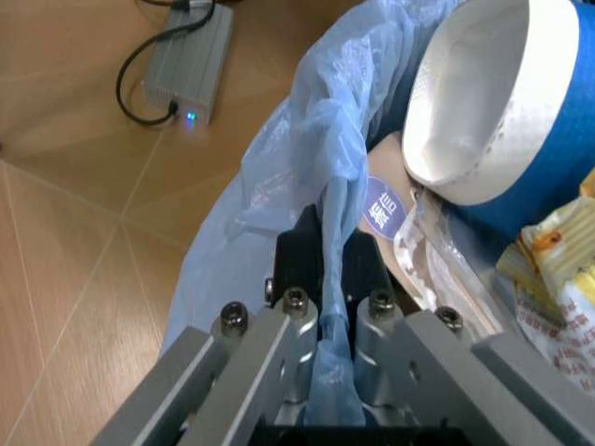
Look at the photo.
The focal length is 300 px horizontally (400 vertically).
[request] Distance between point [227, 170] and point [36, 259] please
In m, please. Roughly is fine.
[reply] 0.33m
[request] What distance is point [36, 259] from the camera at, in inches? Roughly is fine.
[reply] 19in
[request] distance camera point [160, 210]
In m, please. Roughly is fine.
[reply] 0.56m
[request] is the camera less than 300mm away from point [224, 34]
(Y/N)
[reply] N
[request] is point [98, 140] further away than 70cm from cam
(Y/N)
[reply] N
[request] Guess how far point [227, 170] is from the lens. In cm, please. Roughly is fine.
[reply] 63cm
